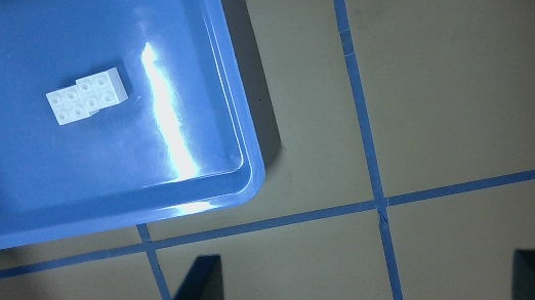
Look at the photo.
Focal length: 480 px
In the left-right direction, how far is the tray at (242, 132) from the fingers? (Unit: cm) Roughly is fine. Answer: Left 9 centimetres.
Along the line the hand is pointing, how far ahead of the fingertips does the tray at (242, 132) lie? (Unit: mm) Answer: 274 millimetres.
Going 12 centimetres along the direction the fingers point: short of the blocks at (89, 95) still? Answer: Yep.
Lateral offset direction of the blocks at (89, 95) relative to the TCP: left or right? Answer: Left.
